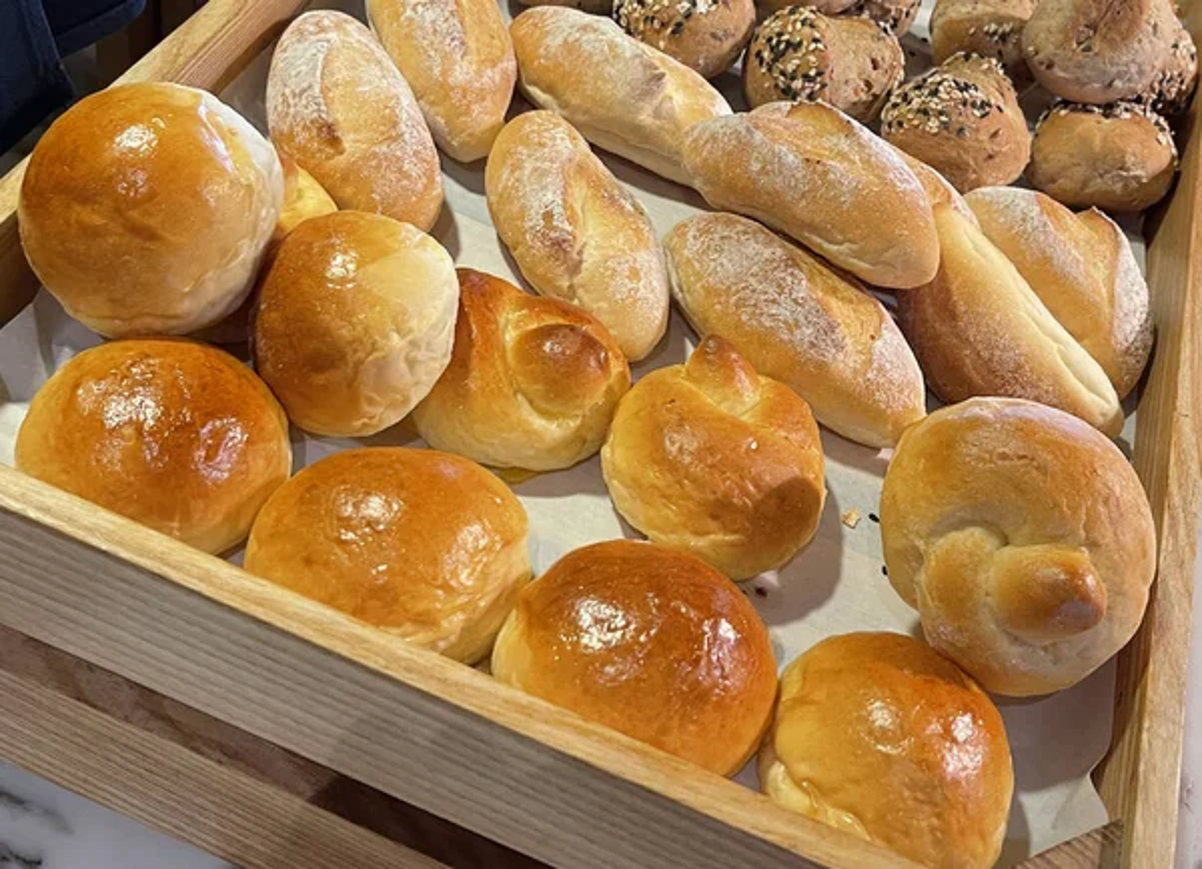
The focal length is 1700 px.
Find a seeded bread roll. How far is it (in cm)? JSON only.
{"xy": [1102, 157], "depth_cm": 72.0}
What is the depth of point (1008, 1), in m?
0.772
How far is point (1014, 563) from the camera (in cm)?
53.7
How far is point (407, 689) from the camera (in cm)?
47.7
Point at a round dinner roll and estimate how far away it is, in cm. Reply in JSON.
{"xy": [1018, 541], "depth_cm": 54.7}
